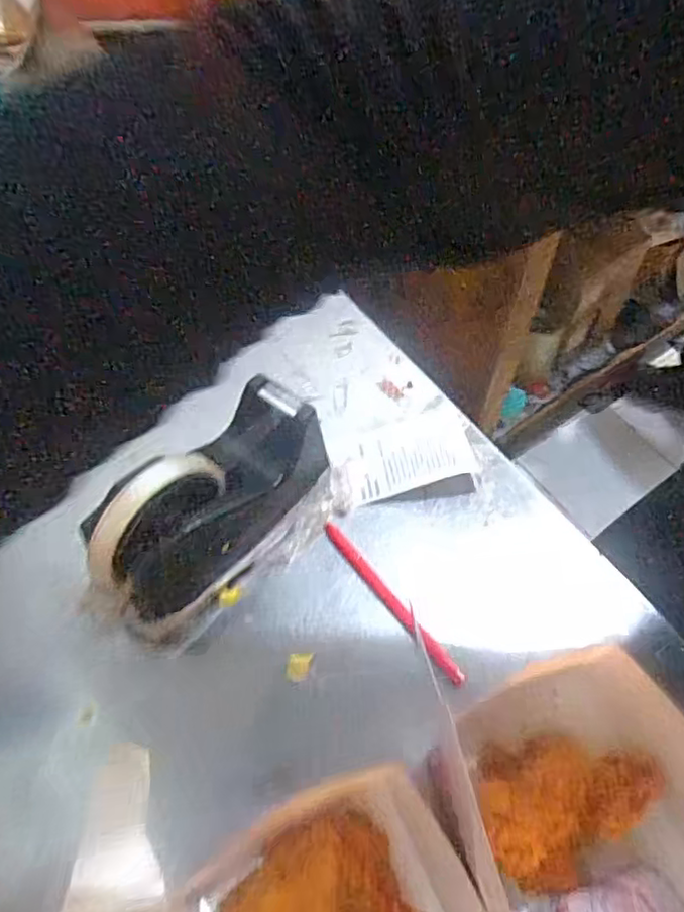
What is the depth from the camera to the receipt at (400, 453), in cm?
47.9
